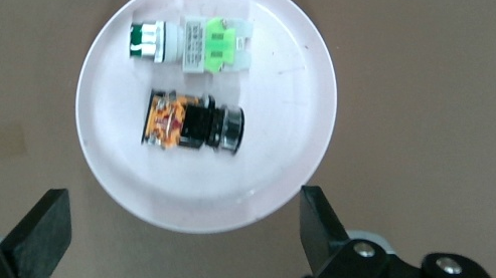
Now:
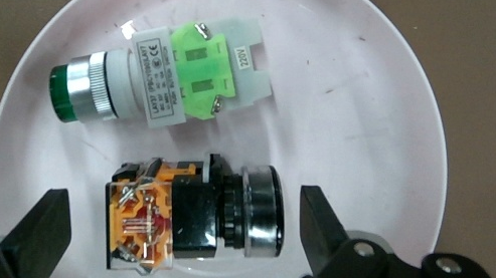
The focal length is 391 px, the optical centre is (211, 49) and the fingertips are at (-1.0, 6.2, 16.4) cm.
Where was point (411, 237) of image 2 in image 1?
[304, 163]
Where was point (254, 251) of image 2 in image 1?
[222, 150]
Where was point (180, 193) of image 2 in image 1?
[191, 111]
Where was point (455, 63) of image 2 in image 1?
[353, 74]
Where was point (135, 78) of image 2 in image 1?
[180, 41]
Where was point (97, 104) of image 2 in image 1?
[156, 51]
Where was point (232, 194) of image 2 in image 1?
[218, 118]
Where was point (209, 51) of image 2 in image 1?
[225, 36]
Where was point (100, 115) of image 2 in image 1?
[154, 58]
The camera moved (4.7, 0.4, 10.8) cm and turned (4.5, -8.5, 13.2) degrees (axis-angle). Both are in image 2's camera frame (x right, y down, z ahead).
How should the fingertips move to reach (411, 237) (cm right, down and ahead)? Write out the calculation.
In image 1: (304, 163)
Lens distortion: small
With the camera's turn undone = (304, 163) rotated by (-4.5, 8.5, -13.2) degrees = (401, 171)
Shift in y = 171 − 237 = -66 px
Pixels from centre = 171 − 49 = 122 px
Depth = (focal length × move down − pixels from centre × move ahead) ÷ shift = (391 × 0.4 − 122 × 10.8) ÷ (-66) = (156.4 − 1317.6) ÷ (-66) = -1161.2 ÷ (-66) = 17.6 cm
Right of the camera ≈ 9.1 cm
Down from the camera ≈ 8.6 cm
From the fingertips = (right, down, depth) − fingertips = (9.1, 8.6, 17.6) − (-1.0, 6.2, 16.4) = (10.1, 2.4, 1.2) cm
Is that point where the fingertips would close? no
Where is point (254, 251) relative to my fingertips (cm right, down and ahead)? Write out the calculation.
In image 1: (222, 150)
Lens distortion: small
With the camera's turn undone = (222, 150) rotated by (-4.5, 8.5, -13.2) degrees = (309, 173)
Shift in y = 173 − 251 = -78 px
Pixels from centre = 173 − 49 = 124 px
Depth = (focal length × move down − pixels from centre × move ahead) ÷ shift = (391 × 0.4 − 124 × 10.8) ÷ (-78) = (156.4 − 1339.2) ÷ (-78) = -1182.8 ÷ (-78) = 15.2 cm
Right of the camera = (x − centre x) × depth ÷ focal length = (254 − 211) × 15.2 ÷ 391 = 1.7 cm
Down from the camera = (y − centre y) × depth ÷ focal length = (251 − 49) × 15.2 ÷ 391 = 7.9 cm
From the fingertips = (right, down, depth) − fingertips = (1.7, 7.9, 15.2) − (-1.0, 6.2, 16.4) = (2.7, 1.7, -1.2) cm
Is that point where the fingertips would close? maybe
